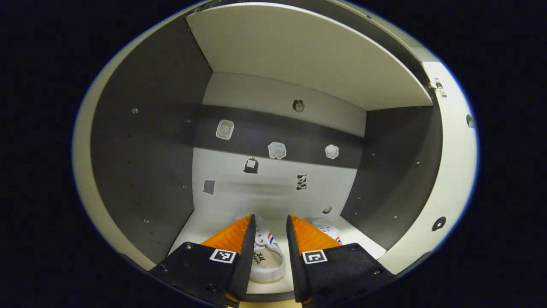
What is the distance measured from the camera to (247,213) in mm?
326

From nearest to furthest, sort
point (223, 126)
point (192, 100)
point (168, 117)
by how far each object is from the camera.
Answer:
point (168, 117), point (192, 100), point (223, 126)

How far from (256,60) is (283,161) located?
0.849ft

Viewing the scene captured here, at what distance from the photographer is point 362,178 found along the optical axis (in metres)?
0.350

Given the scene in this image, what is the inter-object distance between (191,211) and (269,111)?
339mm

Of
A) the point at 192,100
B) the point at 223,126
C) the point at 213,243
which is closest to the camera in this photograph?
the point at 213,243

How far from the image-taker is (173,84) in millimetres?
126

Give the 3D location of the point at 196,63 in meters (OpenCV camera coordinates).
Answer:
(-0.134, -0.181, 0.156)

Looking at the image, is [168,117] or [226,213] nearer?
[168,117]

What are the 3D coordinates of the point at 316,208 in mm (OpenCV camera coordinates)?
(130, 183, 372)

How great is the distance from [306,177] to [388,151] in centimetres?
24.4

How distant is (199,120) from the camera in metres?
0.259

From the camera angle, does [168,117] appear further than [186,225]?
No

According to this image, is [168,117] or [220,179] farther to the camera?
[220,179]

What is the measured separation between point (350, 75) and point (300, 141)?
8.13 inches

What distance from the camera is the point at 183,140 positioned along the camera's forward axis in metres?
0.215

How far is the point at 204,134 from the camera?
0.268 metres

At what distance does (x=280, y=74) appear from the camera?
0.827 feet

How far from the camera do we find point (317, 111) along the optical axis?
0.314m

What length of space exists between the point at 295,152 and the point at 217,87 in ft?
0.822

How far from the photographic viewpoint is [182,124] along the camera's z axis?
196 millimetres

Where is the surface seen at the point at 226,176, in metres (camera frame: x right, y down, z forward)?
(-0.107, 0.055, 0.297)

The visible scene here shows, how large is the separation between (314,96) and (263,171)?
9.66 inches
